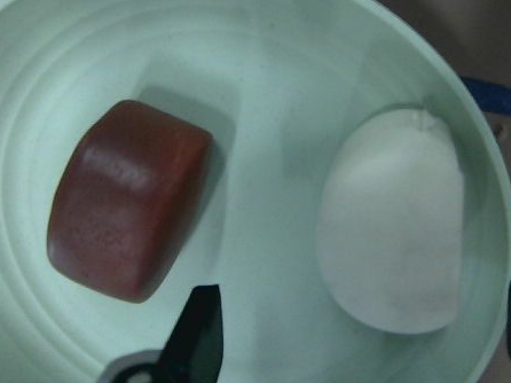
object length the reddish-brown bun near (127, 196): 5.8 cm.
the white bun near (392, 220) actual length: 6.8 cm.
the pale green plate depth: 16.8 cm.
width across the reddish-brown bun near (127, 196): 4.1 cm.
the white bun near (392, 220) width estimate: 4.3 cm.
